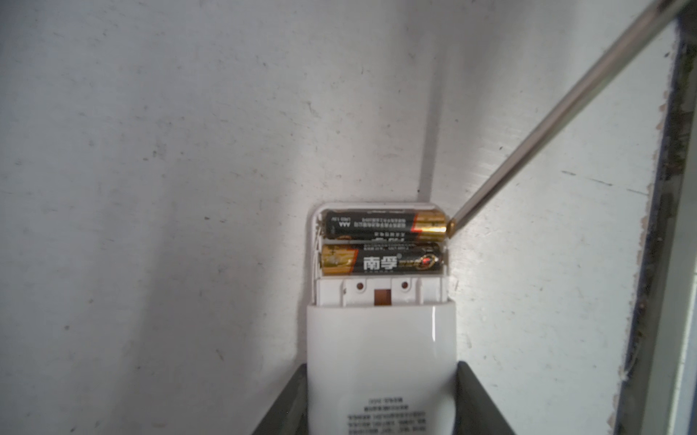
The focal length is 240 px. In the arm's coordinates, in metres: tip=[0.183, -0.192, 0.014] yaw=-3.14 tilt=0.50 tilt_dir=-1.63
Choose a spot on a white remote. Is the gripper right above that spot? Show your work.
White remote: pixel (380, 338)
Where the gripper would land: (374, 379)
Gap right in the image ~ 0.002 m
Gap up in the image ~ 0.020 m
Image right, in the arm's axes = (cos(yaw), sin(yaw)) = (cos(-3.14), sin(-3.14)) = (-1.000, -0.002)
Image up, in the arm's axes = (-sin(yaw), cos(yaw)) = (0.002, -1.000)
Move = gap right * image right + gap up * image up = 0.002 * (-1.000, -0.002) + 0.020 * (0.002, -1.000) = (-0.002, -0.020) m
New position = tip + move = (0.183, -0.192) + (-0.002, -0.020) = (0.181, -0.212) m
Length of the move = sqrt((-0.002)**2 + (-0.020)**2) = 0.02010 m
Lined up (within 0.02 m)? 0.02010 >= 0.02, so no
